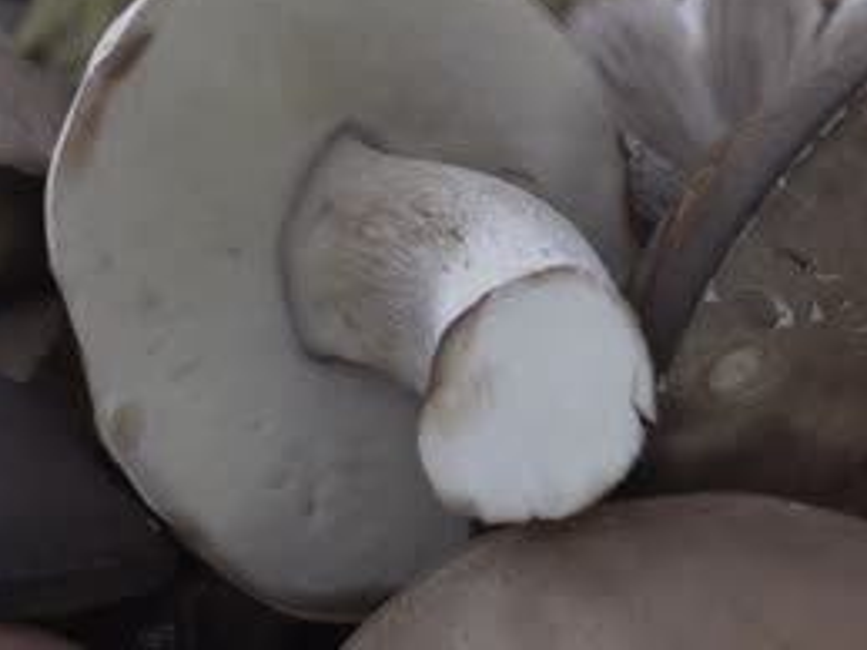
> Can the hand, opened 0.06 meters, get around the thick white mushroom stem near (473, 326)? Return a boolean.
true
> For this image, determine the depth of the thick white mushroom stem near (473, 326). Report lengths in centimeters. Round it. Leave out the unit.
37
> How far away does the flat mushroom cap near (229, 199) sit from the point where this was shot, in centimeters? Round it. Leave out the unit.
42
